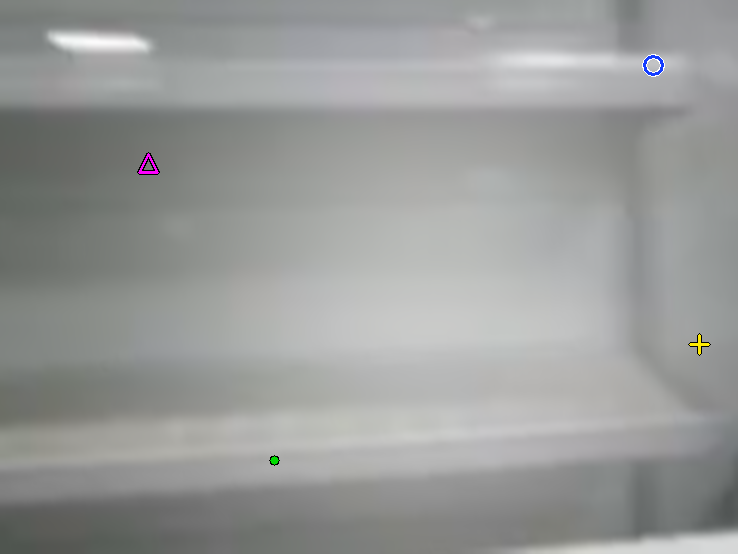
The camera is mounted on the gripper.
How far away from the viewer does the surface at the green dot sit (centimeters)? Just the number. 100.0
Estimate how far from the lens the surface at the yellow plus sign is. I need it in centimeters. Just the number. 109.0
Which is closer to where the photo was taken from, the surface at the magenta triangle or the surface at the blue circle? surface at the blue circle
